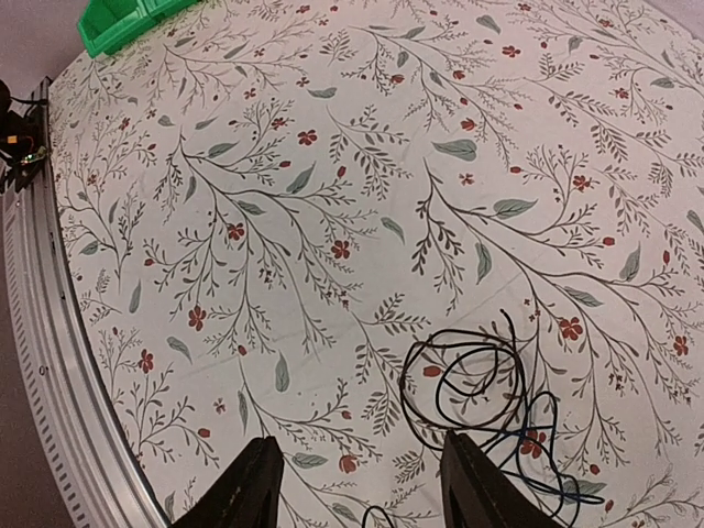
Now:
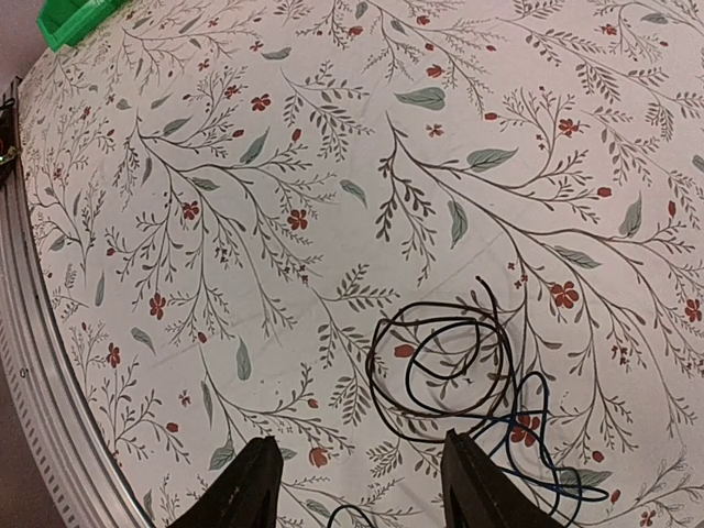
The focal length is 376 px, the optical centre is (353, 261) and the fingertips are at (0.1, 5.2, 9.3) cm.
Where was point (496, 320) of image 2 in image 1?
[513, 347]
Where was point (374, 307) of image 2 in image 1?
[407, 332]
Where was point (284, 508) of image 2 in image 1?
[310, 511]
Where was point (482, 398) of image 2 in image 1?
[497, 414]
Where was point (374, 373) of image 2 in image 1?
[404, 390]
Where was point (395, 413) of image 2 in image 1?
[421, 425]
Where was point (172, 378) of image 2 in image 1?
[207, 387]
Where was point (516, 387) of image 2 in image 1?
[527, 406]
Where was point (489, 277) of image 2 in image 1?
[508, 310]
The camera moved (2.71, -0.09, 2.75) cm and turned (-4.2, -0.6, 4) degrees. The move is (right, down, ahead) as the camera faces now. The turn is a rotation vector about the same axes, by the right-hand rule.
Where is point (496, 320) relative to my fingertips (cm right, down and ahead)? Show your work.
Match in image 1: (513, 347)
Lens distortion: too large to triangulate
Estimated depth ≈ 17.9 cm
Right of the camera ≈ 7.2 cm
Down from the camera ≈ 3.0 cm
From the fingertips = (right, down, depth) − fingertips = (7.2, 3.0, 17.9) − (0.1, 5.2, 9.3) = (7.1, -2.2, 8.6) cm
Is that point where the fingertips would close? no
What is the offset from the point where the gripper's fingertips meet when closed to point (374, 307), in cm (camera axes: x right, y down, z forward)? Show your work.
Match in image 1: (407, 332)
Lens distortion: small
Without the rotation = (407, 332) rotated by (4.2, 0.6, -4) degrees = (414, 300)
Parallax in x = 414 − 374 = 40 px
Pixels from centre = 414 − 353 = 61 px
Depth = (focal length × move right − pixels from centre × move ahead) ÷ parallax = (376 × 2.71 − 61 × 2.75) ÷ 40 = (1018.96 − 167.75) ÷ 40 = 851.21 ÷ 40 = 21.3 cm
Right of the camera = (x − centre x) × depth ÷ focal length = (374 − 353) × 21.3 ÷ 376 = 1.2 cm
Down from the camera = (y − centre y) × depth ÷ focal length = (307 − 261) × 21.3 ÷ 376 = 2.6 cm
From the fingertips = (right, down, depth) − fingertips = (1.2, 2.6, 21.3) − (0.1, 5.2, 9.3) = (1.1, -2.6, 12.0) cm
Is that point where the fingertips would close? no
